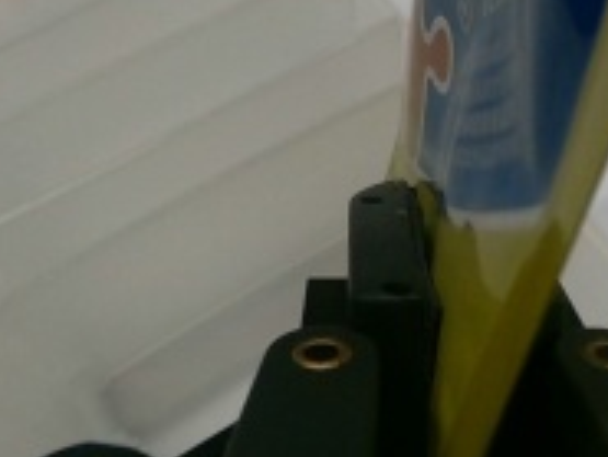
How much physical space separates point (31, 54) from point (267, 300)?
0.099m

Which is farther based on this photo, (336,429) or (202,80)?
(202,80)

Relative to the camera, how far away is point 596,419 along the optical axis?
0.065 meters

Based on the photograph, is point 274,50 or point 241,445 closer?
point 241,445

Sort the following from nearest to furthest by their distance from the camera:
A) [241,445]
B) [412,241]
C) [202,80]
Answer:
[241,445] → [412,241] → [202,80]

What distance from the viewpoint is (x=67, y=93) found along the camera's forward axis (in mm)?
207

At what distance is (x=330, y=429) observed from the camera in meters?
0.064

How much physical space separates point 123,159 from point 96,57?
3.1 cm

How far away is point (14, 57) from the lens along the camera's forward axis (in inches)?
7.97

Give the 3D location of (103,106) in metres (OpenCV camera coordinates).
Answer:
(-0.058, -0.036, 0.210)

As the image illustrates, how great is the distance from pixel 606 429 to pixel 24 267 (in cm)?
16.4

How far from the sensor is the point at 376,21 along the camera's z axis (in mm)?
216

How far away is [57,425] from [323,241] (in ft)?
0.311

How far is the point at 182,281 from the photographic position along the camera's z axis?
0.713ft

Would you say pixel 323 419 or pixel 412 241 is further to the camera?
pixel 412 241

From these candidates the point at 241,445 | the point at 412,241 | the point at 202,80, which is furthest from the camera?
the point at 202,80

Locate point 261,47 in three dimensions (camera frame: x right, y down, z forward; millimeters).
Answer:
(-13, -55, 215)

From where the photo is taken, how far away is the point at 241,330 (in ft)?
0.722

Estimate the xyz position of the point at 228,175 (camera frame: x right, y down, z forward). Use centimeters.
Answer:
(-2.2, -1.6, 21.6)

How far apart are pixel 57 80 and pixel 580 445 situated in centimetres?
18.1

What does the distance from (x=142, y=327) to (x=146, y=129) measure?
0.058m

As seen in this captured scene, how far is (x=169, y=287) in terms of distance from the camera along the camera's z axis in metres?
0.217

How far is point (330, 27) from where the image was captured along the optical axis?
0.216 meters
